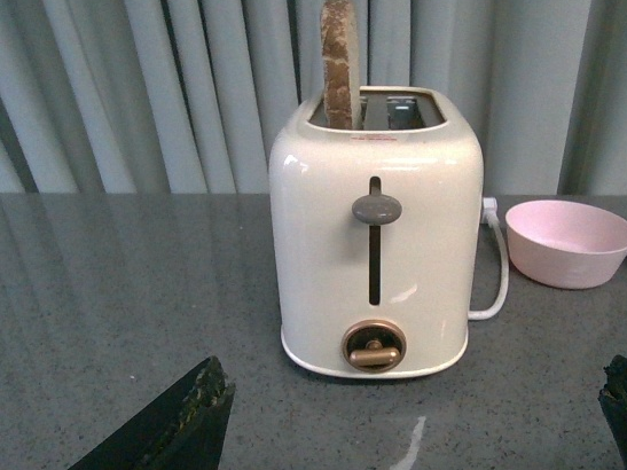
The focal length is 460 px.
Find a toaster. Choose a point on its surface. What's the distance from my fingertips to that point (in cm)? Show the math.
Where the fingertips would meet: pixel (412, 350), depth ≈ 10.2 cm
Toaster: pixel (375, 205), depth ≈ 22.0 cm
Ahead = object depth − fingertip depth = 22.0 − 10.2 = 11.8 cm
Right of the fingertips ≈ -0.6 cm
Down from the fingertips ≈ -4.8 cm
Total distance = √(ahead² + right² + down²) = √(11.8² + (-0.6)² + (-4.8)²) = 12.8 cm
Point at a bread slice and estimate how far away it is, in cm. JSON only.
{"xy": [339, 41], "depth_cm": 28.4}
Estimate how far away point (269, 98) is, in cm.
56.4
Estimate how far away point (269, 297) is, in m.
0.403
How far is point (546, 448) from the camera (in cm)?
26.5
